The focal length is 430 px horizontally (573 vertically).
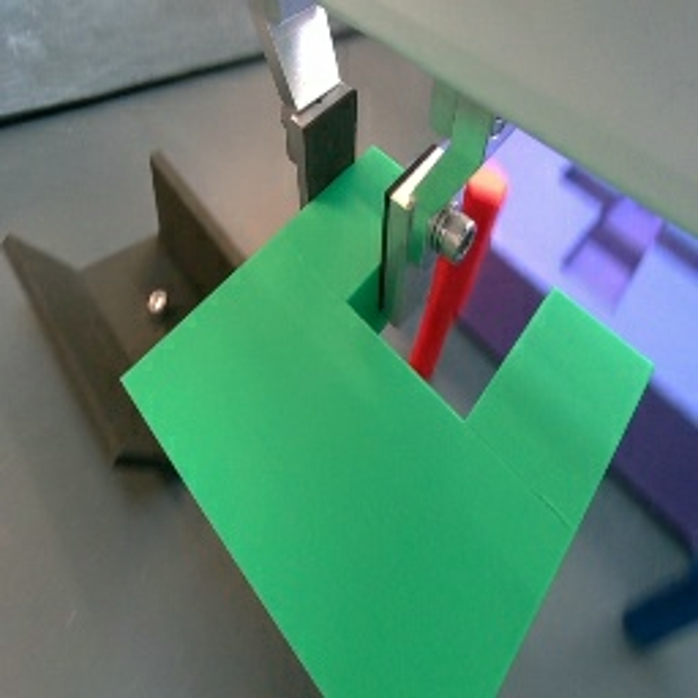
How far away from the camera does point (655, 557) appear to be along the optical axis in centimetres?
22.0

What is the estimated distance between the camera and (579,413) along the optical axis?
0.111 m

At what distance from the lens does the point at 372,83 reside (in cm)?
45.4

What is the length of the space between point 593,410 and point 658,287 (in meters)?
0.186

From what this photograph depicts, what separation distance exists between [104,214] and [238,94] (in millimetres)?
168

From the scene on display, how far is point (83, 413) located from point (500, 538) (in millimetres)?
199

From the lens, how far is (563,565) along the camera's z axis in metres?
0.209

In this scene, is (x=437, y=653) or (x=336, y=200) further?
(x=336, y=200)

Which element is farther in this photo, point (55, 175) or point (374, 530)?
point (55, 175)

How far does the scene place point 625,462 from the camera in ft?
0.760

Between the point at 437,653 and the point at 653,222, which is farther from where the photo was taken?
the point at 653,222

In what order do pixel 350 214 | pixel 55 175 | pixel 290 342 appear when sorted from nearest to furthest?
1. pixel 290 342
2. pixel 350 214
3. pixel 55 175

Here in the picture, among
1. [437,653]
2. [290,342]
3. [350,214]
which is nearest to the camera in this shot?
[437,653]

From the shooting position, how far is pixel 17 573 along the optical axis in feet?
0.558

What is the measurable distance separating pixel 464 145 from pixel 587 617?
18.5 centimetres

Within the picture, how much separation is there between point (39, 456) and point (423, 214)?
19.2cm

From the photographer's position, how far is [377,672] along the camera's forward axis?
0.291 ft

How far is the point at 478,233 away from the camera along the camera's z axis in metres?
0.191

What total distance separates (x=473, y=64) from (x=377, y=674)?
0.090 m

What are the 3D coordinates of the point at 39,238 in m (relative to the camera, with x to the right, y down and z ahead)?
(-0.190, -0.052, 0.265)

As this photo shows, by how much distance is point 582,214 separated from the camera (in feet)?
0.911

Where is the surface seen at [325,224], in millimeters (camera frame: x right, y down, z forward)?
(-5, -31, 142)

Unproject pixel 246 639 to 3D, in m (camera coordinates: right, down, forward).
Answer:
(-0.038, 0.089, 0.171)
